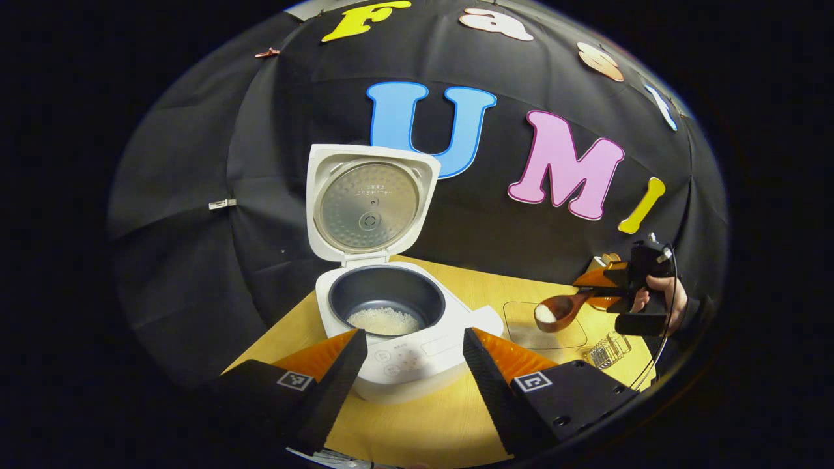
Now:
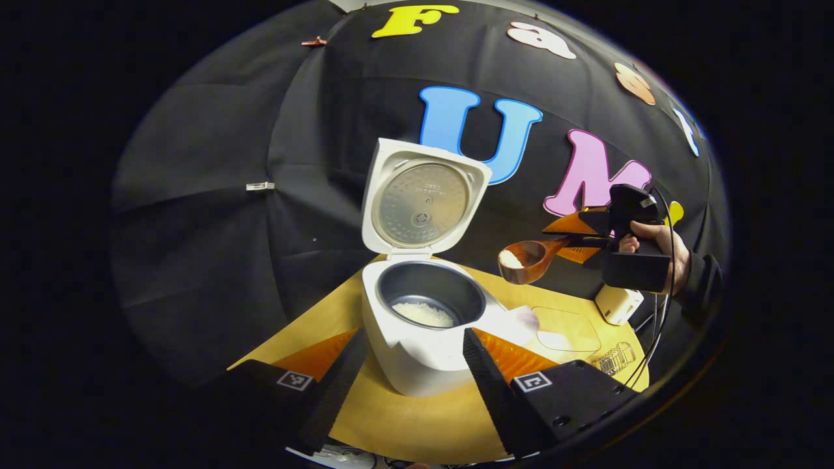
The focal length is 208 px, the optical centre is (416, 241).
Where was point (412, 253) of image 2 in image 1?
[367, 258]
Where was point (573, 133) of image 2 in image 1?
[533, 114]
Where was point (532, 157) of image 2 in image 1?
[489, 143]
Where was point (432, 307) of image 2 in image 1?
[397, 311]
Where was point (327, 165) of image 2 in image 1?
[284, 174]
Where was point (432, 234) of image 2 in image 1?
[386, 235]
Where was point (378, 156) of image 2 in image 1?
[309, 162]
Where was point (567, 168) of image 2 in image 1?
[530, 151]
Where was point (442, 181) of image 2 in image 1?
[385, 180]
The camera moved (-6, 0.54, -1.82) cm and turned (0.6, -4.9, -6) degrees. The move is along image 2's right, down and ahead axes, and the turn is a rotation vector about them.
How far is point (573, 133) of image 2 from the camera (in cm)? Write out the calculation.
Same point in image 1: (533, 114)
Lens distortion: too large to triangulate
Estimated depth ≈ 36.8 cm
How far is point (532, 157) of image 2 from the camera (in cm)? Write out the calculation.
Same point in image 1: (489, 143)
Lens distortion: too large to triangulate
Estimated depth ≈ 45.9 cm
